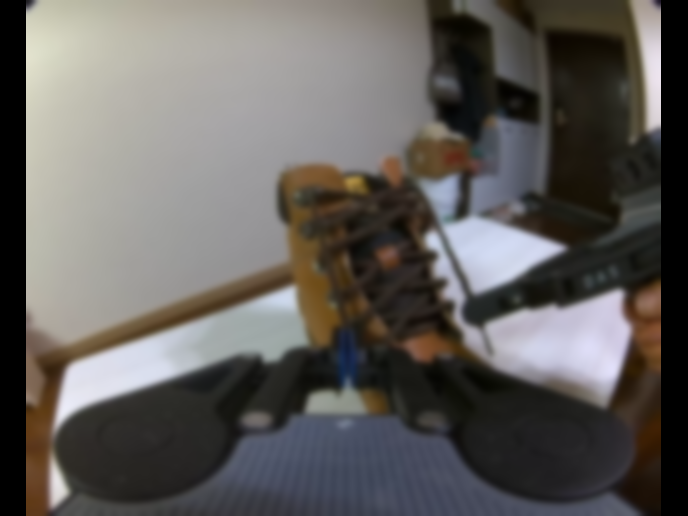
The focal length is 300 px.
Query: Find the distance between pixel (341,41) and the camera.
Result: 1.41 meters
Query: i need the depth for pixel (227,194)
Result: 1.44 meters
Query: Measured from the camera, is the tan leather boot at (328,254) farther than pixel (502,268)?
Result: nope
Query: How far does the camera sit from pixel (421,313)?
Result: 0.19 meters
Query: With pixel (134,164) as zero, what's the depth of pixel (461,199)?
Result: 1.05 meters
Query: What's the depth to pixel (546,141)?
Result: 2.47 meters
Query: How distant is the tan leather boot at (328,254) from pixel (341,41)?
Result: 1.84 meters
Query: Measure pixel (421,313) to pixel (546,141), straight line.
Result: 3.38 meters
